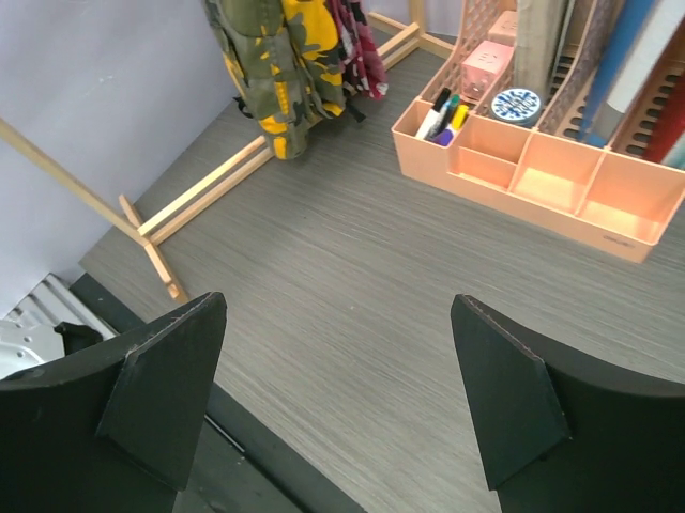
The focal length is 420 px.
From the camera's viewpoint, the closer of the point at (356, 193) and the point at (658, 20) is the point at (658, 20).
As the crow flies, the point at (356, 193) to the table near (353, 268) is 0.127 m.
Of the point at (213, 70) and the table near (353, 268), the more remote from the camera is the point at (213, 70).
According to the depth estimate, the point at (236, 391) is 0.520 m from the camera.
